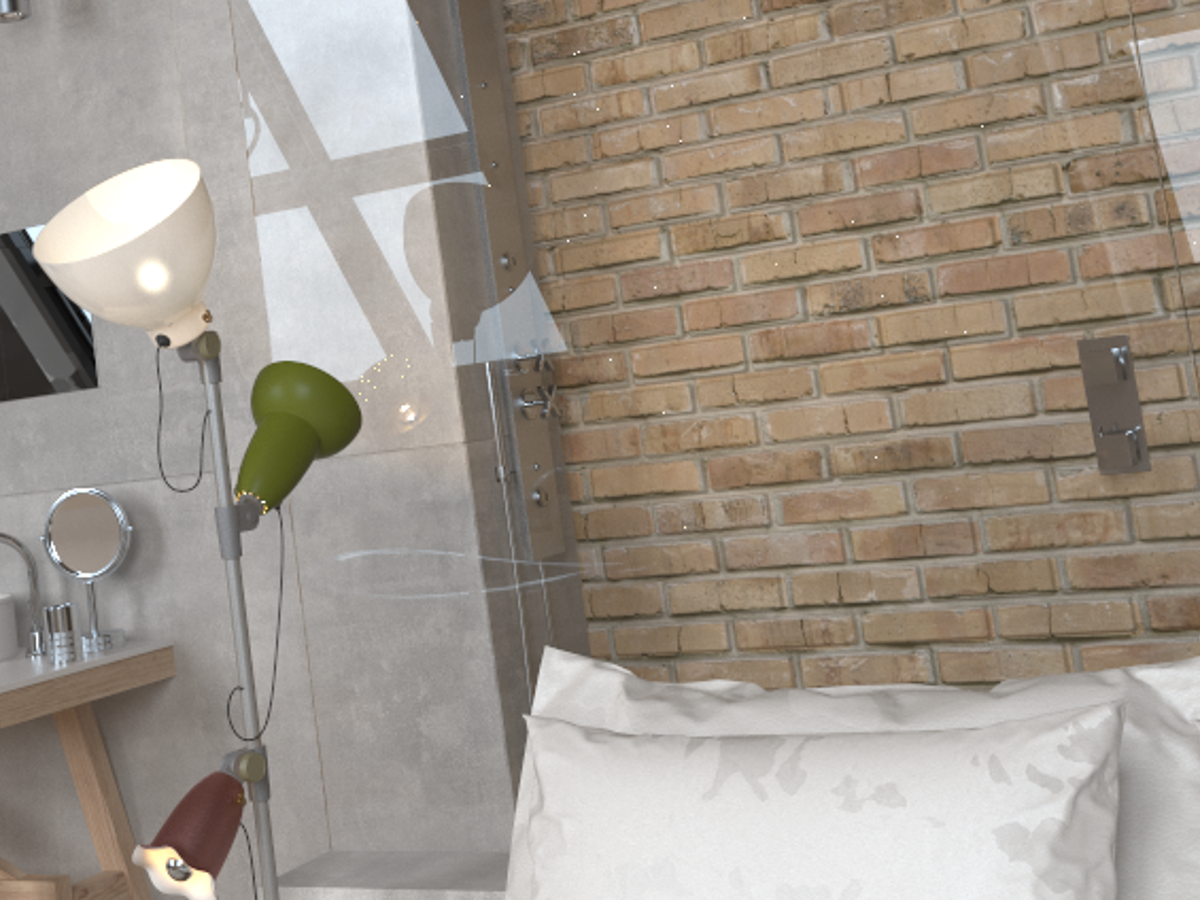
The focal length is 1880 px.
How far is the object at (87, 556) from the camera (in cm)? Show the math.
Edge pixels: (112, 498), (84, 648)
Real span: about 32.3 cm
Span in the image = sqrt((112 - 84)^2 + (648 - 498)^2) = 153 px
Depth = focal length * real span / span in the image = 1880 * 32.3 / 153 = 396.9 cm
